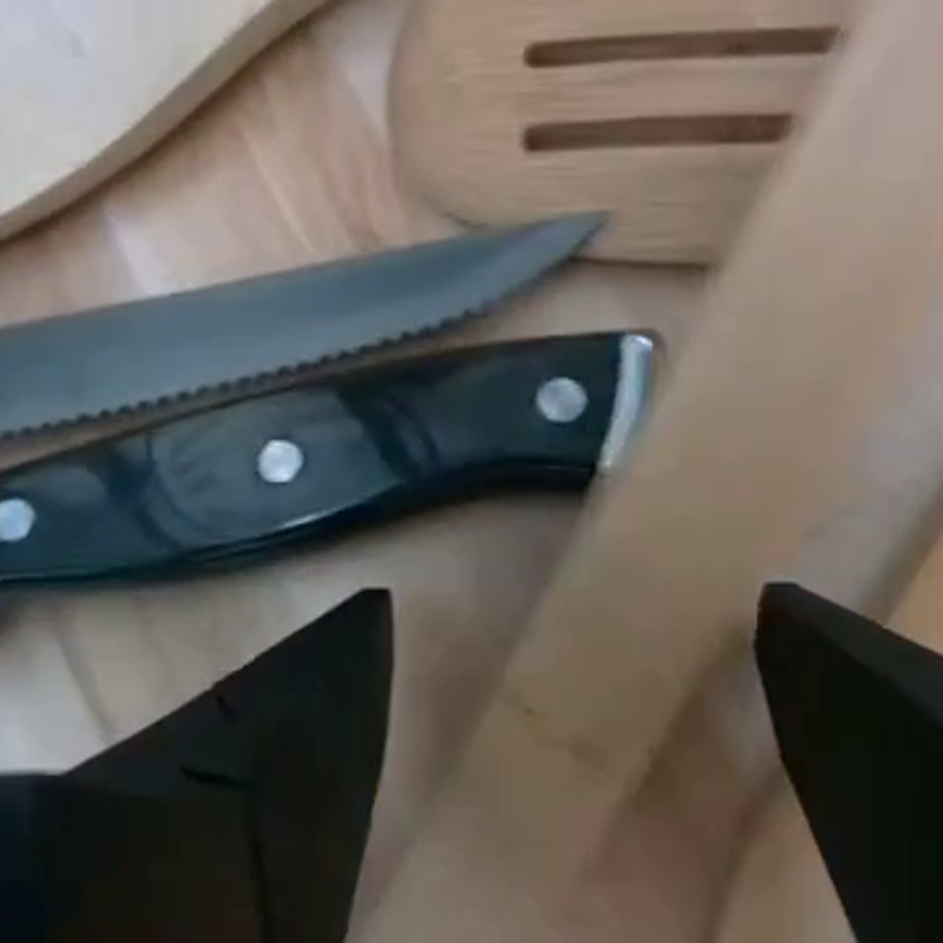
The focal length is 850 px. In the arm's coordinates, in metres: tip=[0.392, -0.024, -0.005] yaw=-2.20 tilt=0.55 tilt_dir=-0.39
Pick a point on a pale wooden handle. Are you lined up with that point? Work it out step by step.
Pale wooden handle: pixel (664, 525)
Where the gripper would land: (589, 627)
Error right in the image ≈ 0.009 m
Error up in the image ≈ 0.013 m
Image right, in the arm's axes = (cos(yaw), sin(yaw)) = (cos(-2.20), sin(-2.20)) = (-0.589, -0.808)
Image up, in the arm's axes = (-sin(yaw), cos(yaw)) = (0.808, -0.589)
Move = error right * image right + error up * image up = 0.009 * (-0.589, -0.808) + 0.013 * (0.808, -0.589) = (0.005, -0.015) m
New position = tip + move = (0.392, -0.024) + (0.005, -0.015) = (0.397, -0.039) m
Distance to move = sqrt(0.005^2 + (-0.015)^2) = 0.016 m
Lined up (within 0.02 m)? 0.016 < 0.02, so yes
